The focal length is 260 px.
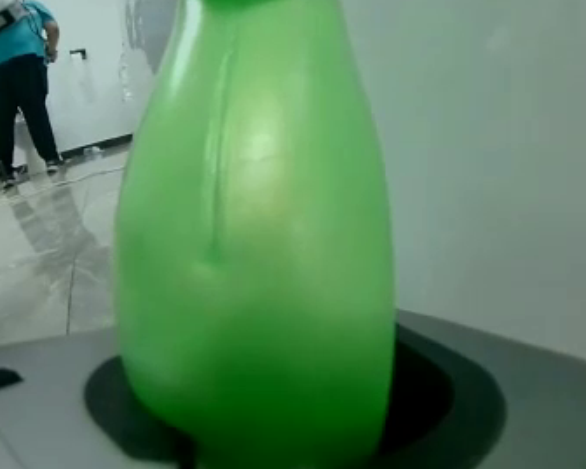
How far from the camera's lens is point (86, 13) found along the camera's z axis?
171.6cm

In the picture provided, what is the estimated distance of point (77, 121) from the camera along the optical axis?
2.13 metres

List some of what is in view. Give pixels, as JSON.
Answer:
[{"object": "cleaner bottle", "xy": [253, 236]}]

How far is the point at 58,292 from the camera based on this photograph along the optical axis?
11.59 inches

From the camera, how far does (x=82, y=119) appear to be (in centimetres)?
215.9

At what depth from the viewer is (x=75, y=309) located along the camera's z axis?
0.27 meters

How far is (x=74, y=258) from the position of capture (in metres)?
0.37

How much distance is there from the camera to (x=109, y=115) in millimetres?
2315
